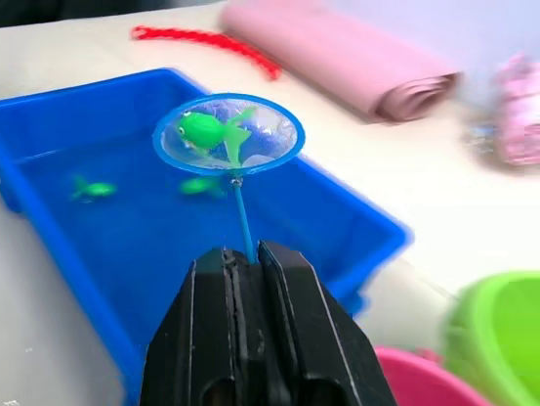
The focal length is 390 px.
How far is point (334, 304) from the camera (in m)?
0.067
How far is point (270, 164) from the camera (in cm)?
17.9
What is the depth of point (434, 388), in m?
0.171
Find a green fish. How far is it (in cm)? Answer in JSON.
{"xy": [202, 131], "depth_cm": 19.5}
